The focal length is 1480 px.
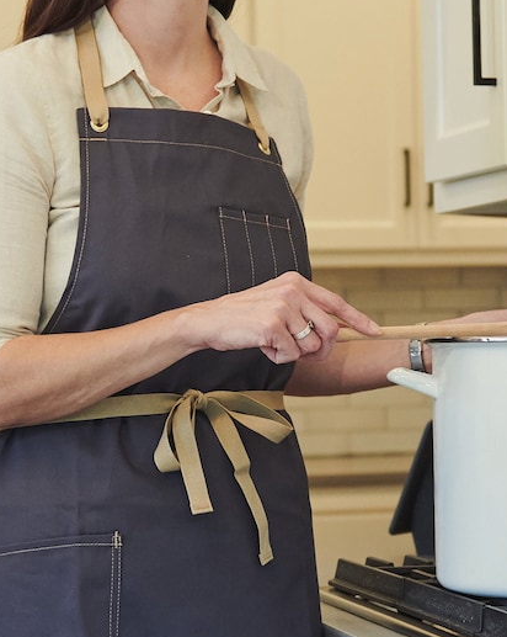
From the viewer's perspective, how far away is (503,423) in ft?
4.34

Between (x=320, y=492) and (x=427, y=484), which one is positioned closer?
(x=427, y=484)

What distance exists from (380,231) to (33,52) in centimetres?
214

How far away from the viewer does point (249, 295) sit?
137cm

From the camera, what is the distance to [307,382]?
1752mm

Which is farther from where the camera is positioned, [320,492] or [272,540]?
[320,492]

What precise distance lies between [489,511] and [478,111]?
2.53ft

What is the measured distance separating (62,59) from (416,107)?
2.20 m

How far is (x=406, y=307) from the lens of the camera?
398cm

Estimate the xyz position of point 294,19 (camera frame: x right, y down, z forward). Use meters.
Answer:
(0.10, -0.73, 3.61)

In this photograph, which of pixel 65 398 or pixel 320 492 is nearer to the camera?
pixel 65 398

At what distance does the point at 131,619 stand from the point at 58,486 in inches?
5.8

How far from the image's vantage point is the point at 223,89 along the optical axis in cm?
166

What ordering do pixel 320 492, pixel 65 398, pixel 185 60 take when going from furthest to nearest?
1. pixel 320 492
2. pixel 185 60
3. pixel 65 398

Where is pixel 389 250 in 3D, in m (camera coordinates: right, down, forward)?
(0.34, -0.17, 3.65)

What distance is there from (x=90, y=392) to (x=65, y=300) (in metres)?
0.12

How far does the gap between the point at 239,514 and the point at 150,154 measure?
38 centimetres

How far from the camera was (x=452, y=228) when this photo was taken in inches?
145

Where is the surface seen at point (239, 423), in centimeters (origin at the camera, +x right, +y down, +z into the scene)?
(-1, 11, 149)

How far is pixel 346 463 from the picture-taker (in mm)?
3828

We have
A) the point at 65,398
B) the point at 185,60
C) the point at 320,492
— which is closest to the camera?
the point at 65,398

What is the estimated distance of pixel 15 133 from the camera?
4.86ft

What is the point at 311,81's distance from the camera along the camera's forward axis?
11.9 ft
